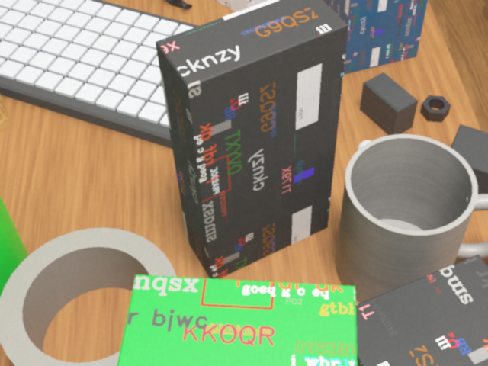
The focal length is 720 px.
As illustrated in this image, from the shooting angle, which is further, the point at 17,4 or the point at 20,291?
the point at 17,4

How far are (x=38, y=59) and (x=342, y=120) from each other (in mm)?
256

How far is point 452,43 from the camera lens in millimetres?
2022

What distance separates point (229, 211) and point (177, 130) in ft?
0.207

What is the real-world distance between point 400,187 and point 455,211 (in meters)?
0.041

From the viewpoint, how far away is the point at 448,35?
2.043 meters

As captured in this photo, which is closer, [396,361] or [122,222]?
[396,361]

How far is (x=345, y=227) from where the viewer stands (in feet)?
1.414

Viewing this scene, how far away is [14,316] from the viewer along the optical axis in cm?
41.0

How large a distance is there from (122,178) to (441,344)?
0.279m

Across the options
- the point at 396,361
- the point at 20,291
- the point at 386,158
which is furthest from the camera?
the point at 386,158

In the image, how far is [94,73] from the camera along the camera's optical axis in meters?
0.584

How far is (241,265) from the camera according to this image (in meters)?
0.478

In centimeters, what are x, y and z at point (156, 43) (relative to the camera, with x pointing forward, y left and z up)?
(36.0, 4.4, 7.0)

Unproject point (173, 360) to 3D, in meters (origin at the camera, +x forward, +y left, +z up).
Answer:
(0.261, 0.026, -0.064)

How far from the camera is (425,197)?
468 millimetres

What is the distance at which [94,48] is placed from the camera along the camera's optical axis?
0.606 metres
